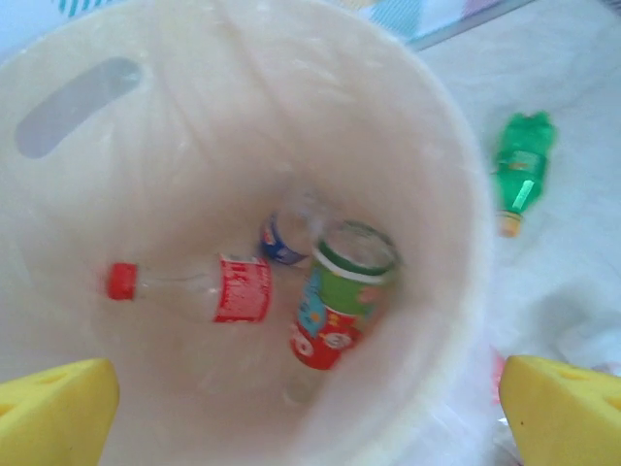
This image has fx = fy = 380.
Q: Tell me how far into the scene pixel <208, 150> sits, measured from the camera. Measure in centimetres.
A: 30.5
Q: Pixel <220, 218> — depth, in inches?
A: 14.3
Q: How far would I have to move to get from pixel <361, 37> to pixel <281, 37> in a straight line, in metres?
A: 0.051
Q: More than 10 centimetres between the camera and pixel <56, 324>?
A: yes
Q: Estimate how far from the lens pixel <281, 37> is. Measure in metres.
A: 0.226
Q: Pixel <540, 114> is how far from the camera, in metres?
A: 0.460
